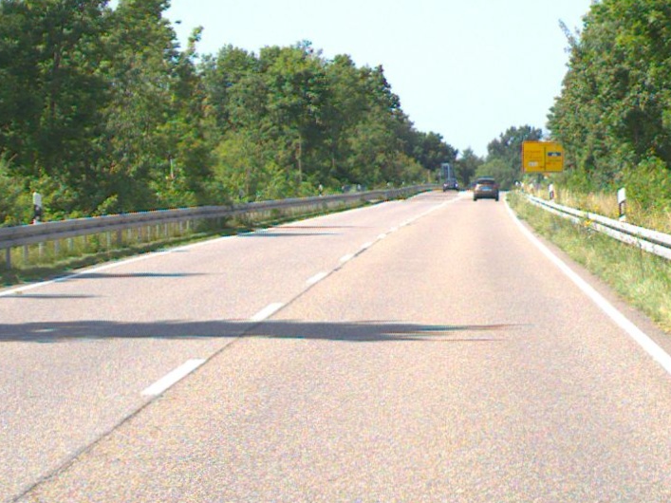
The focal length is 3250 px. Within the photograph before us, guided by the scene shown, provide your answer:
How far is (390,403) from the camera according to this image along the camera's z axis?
2154 cm

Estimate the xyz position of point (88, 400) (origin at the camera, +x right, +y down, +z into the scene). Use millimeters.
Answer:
(-1632, 983, 21665)

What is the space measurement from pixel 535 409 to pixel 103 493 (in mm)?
5793

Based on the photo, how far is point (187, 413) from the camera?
20.7 m

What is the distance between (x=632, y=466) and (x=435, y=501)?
2.18m

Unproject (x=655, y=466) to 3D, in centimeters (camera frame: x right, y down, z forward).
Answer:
(167, 112, 1696)

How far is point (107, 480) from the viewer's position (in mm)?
16132

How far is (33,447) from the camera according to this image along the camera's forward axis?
18214mm

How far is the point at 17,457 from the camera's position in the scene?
1735cm

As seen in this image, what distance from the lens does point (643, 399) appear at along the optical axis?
21913 millimetres

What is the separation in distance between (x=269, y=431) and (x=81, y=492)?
3.51m

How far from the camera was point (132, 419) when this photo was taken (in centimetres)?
1982

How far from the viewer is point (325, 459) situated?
56.9ft

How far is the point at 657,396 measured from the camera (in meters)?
22.3

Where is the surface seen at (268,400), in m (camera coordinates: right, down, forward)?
(-0.45, 0.98, 21.80)
